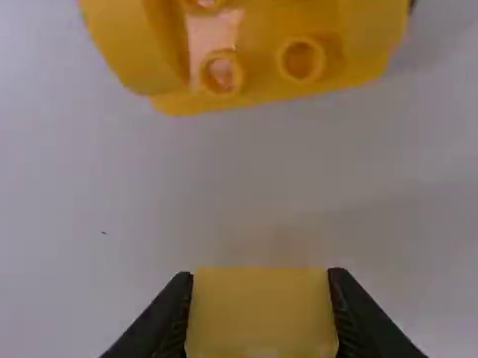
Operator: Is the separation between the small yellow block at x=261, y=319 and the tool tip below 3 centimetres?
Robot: Yes
